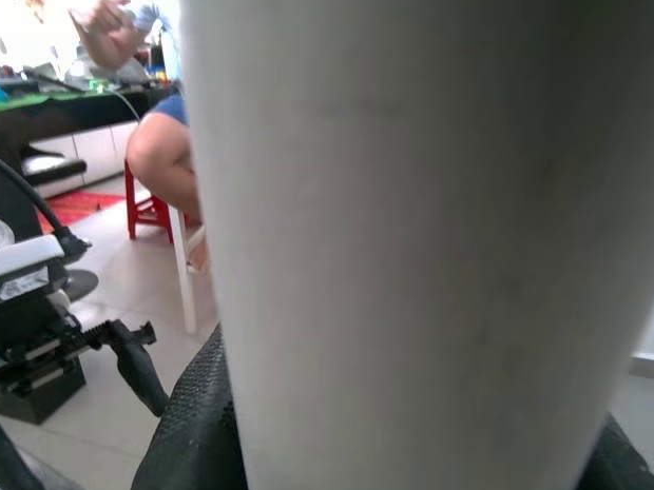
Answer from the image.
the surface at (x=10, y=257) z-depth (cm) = 19.6
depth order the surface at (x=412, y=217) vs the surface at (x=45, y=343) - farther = surface at (x=45, y=343)
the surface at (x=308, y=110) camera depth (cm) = 5.0
